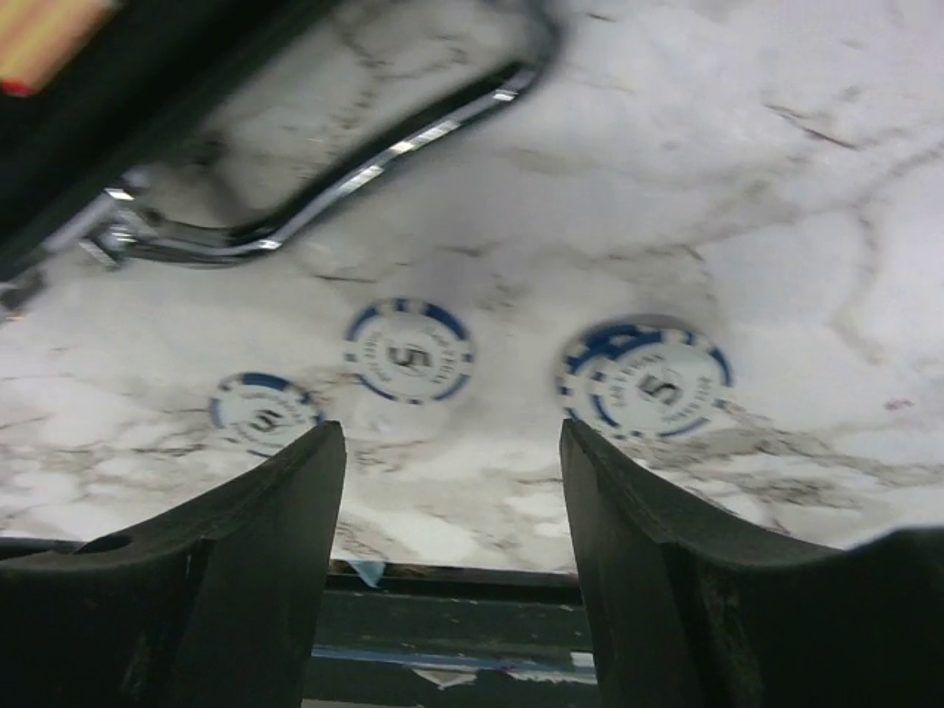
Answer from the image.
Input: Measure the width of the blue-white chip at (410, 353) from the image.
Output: Around 4cm
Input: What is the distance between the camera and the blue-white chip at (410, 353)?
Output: Around 18cm
